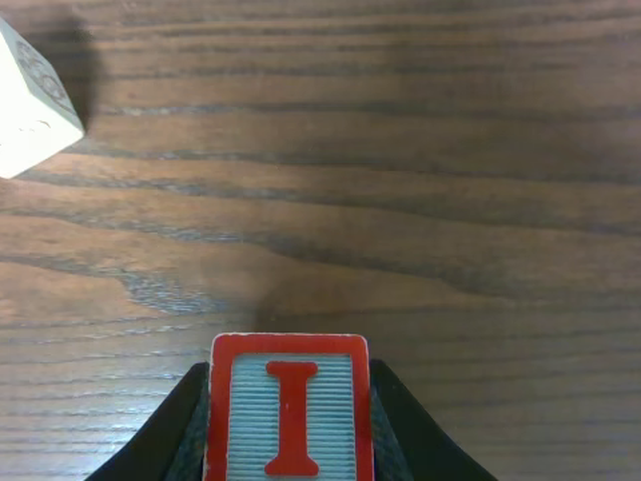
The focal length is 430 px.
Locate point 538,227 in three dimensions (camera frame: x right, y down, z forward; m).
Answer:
(0.062, -0.004, 0.129)

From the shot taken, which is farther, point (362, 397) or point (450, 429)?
point (450, 429)

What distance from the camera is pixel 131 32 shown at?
13.6 centimetres

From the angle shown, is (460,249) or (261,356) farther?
(460,249)

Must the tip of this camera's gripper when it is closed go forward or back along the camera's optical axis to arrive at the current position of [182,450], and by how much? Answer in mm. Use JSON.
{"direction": "back", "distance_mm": 30}

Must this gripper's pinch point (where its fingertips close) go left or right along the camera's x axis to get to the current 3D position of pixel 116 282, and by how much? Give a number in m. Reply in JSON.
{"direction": "left", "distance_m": 0.052}

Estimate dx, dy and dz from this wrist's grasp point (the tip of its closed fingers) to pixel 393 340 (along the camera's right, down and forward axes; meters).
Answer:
(0.029, -0.007, 0.029)

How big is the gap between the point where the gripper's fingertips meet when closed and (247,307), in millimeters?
35

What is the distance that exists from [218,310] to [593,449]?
10.7cm

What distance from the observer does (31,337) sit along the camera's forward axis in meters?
0.120

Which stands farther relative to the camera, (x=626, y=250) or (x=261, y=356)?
(x=626, y=250)

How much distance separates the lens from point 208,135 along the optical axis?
131 millimetres

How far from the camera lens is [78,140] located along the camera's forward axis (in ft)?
0.426

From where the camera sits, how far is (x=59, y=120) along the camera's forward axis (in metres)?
0.117

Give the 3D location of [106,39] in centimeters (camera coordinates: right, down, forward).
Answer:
(-7.1, -6.6, 13.6)

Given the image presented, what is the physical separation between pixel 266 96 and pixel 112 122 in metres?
0.049

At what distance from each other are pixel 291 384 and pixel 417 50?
10.9 cm

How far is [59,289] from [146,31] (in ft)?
0.285

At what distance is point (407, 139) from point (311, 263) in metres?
0.047

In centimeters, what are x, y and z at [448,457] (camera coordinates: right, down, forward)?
(1.7, 3.0, 6.1)

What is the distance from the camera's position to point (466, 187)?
13.0cm

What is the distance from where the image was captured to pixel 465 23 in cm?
13.9

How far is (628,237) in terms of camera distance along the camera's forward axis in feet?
0.423

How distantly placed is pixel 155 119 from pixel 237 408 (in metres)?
0.095

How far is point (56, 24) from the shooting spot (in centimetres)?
13.6
